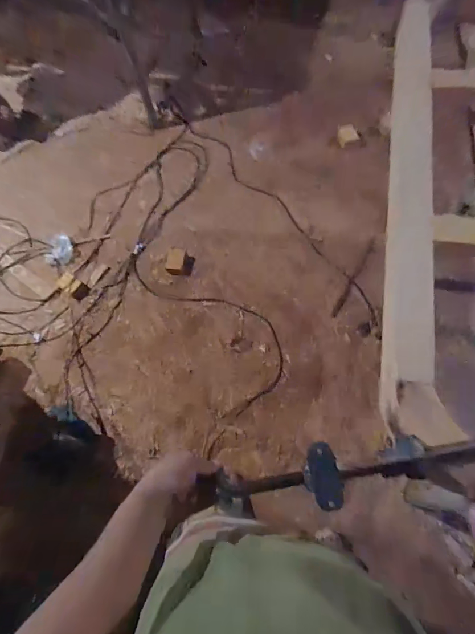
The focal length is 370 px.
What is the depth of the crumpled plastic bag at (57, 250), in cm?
175.2
